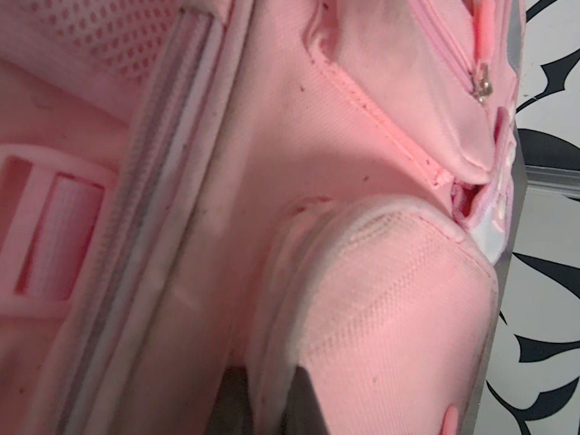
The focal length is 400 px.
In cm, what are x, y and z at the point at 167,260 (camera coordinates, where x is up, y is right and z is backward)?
(-0.7, -2.4, -7.8)

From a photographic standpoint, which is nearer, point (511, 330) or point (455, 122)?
point (455, 122)

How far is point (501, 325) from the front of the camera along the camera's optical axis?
804mm

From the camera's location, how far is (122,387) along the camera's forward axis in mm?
76

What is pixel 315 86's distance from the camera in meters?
0.10

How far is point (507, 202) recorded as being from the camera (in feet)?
0.76

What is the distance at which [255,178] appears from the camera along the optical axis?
0.304 ft

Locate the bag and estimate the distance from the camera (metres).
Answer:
[344,120], 0.109 metres

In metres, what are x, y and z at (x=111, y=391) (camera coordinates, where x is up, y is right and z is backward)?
(-0.029, -0.032, -0.074)

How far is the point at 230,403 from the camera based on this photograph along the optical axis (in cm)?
8.3

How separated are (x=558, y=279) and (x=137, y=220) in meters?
0.88

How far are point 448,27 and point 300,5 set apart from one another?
9.4cm

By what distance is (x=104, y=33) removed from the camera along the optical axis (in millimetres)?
82

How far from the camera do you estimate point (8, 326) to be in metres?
0.08

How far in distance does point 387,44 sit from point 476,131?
0.288 ft

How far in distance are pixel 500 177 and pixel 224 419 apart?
18.3cm

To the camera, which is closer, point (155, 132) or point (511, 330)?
point (155, 132)

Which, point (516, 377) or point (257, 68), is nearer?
point (257, 68)
